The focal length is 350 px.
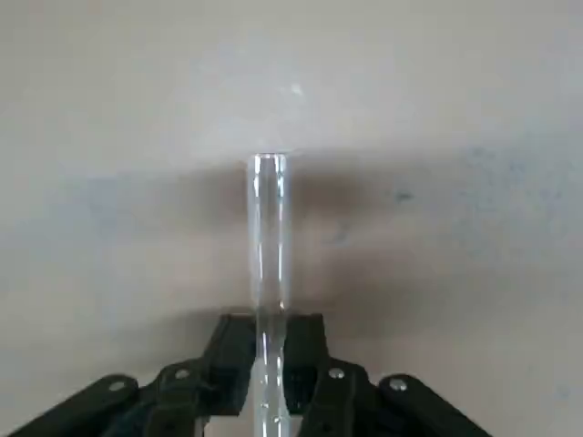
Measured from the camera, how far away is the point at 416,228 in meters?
0.172

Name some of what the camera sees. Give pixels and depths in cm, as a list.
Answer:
- thermometer (269, 263): 17.6 cm

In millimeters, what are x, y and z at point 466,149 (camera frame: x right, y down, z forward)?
(82, -34, 166)

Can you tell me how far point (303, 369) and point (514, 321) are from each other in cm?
13.2

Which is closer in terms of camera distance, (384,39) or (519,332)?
(384,39)

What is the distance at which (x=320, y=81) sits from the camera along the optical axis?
16.1 cm

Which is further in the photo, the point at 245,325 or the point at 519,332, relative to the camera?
the point at 519,332

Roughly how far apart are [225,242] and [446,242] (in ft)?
0.359

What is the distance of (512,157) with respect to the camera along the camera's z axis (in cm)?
16.6

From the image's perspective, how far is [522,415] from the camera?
0.189 m

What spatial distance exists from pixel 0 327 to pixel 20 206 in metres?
0.067

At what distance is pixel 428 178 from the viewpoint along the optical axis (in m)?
0.168

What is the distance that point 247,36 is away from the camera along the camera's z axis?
0.158 m

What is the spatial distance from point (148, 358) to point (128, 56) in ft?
0.494

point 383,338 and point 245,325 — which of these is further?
point 383,338

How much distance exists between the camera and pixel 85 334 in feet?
0.604

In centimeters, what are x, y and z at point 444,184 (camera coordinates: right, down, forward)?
(7.2, -1.8, 16.8)

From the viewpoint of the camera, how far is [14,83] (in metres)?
0.163
